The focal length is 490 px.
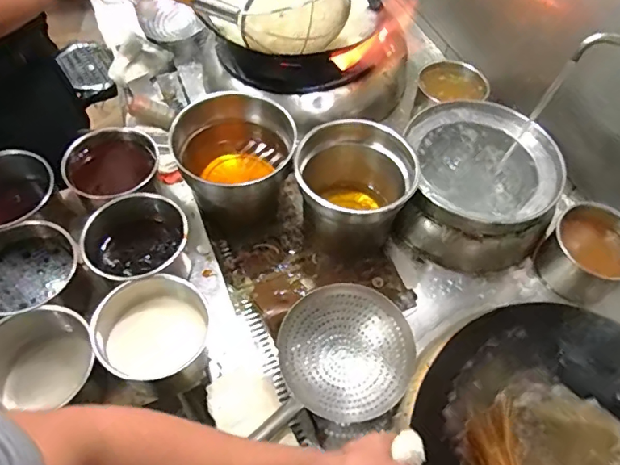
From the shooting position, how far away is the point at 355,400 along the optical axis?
81.3cm

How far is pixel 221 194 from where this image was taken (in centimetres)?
89.6

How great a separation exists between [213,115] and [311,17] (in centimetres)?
29.6

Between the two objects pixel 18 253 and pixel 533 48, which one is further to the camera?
pixel 533 48

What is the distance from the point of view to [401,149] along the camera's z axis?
0.878m

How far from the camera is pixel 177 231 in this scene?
0.881 m

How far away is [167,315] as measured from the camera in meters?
0.780

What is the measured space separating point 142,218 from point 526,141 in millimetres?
769

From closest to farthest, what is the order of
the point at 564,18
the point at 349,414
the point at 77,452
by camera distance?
the point at 77,452 → the point at 349,414 → the point at 564,18

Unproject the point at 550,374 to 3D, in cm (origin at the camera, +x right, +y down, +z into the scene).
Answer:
(35.8, 21.1, 72.6)

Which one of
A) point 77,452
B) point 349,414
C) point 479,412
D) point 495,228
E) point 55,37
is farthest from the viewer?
point 55,37

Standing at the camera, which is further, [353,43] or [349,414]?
[353,43]

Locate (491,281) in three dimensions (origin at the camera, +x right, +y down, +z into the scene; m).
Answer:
(0.357, 0.096, 0.960)

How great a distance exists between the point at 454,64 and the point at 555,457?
834mm

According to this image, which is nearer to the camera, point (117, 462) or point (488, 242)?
point (117, 462)

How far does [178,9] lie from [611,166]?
114.4cm

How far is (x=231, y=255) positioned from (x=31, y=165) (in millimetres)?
406

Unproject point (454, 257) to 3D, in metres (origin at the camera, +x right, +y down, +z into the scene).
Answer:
(0.290, 0.051, 0.974)

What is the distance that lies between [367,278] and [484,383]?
326 millimetres

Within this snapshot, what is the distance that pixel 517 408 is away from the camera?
70.8cm

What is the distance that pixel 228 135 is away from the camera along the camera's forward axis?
95.9 cm

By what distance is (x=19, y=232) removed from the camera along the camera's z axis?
79.9cm

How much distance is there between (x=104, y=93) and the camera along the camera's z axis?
158.2cm
